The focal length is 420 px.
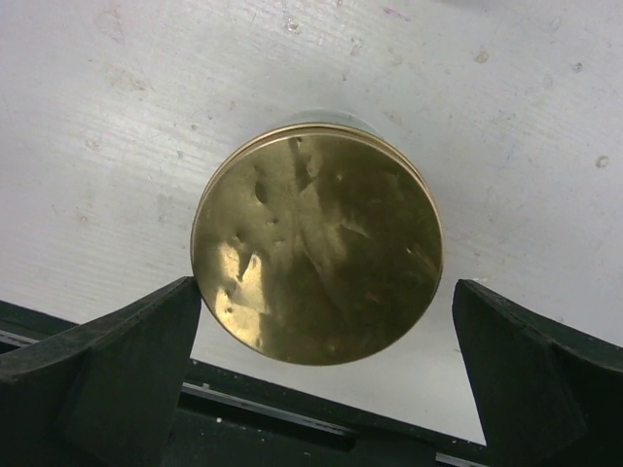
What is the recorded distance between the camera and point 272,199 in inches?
5.09

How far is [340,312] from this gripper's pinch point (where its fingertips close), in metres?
0.013

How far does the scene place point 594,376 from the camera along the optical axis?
67 millimetres

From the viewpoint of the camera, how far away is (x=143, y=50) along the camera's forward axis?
17.7 centimetres

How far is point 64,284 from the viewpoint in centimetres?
21.6

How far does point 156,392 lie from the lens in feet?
0.373

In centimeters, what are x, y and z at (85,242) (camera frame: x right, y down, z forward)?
(-10.9, 0.4, 20.8)

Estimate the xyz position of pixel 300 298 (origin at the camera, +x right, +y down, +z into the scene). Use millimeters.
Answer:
(-3, 21, 140)

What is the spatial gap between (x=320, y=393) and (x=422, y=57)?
0.182 metres

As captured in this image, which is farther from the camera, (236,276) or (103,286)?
(103,286)

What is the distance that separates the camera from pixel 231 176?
128 millimetres

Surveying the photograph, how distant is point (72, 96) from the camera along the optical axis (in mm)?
184

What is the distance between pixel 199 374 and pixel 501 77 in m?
0.215

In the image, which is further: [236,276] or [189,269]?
[189,269]

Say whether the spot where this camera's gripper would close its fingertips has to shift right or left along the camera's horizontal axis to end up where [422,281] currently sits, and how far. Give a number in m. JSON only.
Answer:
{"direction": "right", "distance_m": 0.032}

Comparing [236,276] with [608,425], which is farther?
[236,276]

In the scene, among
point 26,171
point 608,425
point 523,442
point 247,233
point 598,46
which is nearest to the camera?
point 608,425

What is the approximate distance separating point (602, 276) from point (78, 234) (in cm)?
26.5

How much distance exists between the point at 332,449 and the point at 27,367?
222 millimetres

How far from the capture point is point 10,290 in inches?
8.57

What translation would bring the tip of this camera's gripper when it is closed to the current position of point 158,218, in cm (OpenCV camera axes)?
(-7.7, -2.5, 5.4)

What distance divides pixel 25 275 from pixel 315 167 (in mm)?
173

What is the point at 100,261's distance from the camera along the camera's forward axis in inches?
8.32

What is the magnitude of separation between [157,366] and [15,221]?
0.140 meters

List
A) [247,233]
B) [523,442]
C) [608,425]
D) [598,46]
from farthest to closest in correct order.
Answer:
1. [598,46]
2. [247,233]
3. [523,442]
4. [608,425]

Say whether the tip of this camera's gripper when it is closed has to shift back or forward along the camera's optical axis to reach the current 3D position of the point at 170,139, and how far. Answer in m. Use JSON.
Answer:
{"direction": "forward", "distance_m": 0.041}

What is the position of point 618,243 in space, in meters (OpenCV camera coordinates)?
(0.157, 0.005, 0.206)
